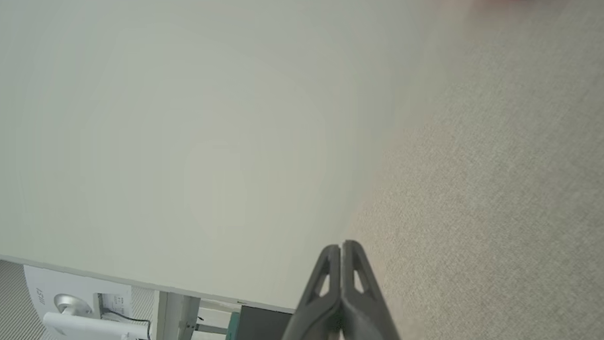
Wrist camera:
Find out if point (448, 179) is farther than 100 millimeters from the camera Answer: yes
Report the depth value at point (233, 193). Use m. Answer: 0.875 meters
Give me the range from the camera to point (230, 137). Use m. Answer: 0.814 meters
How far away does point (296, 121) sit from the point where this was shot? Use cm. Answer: 79.4 centimeters
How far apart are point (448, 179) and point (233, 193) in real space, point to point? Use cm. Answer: 68.9 centimeters
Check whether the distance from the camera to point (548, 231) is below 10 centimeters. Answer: no
